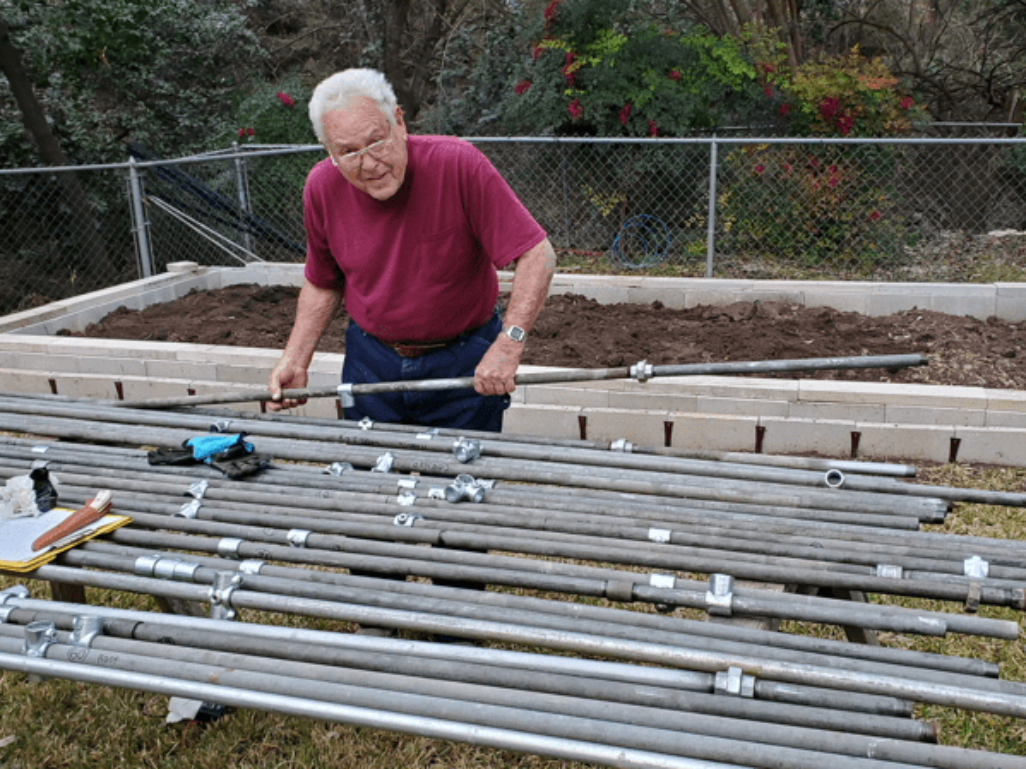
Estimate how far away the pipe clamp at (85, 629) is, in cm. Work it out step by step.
Edge pixels: (71, 631), (101, 631)
Actual size ≈ 6.4 cm
Apparent size = 101 − 71 = 30 px
Focal length ≈ 920 px
Depth = focal length × actual size ÷ apparent size = 920 × 6.4 ÷ 30 = 196.3 cm
